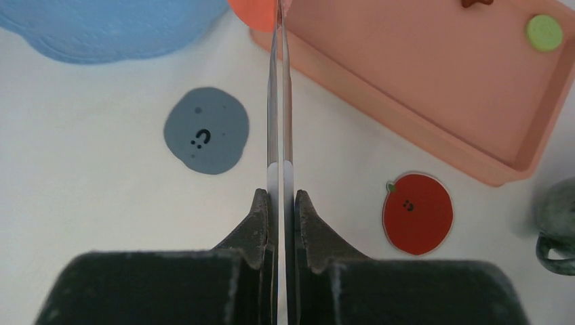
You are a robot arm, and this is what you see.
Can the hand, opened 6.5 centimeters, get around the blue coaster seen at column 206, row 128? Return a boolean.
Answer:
False
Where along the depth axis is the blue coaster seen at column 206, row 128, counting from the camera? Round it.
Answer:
30 centimeters
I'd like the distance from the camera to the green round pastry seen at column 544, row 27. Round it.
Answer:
35 centimeters
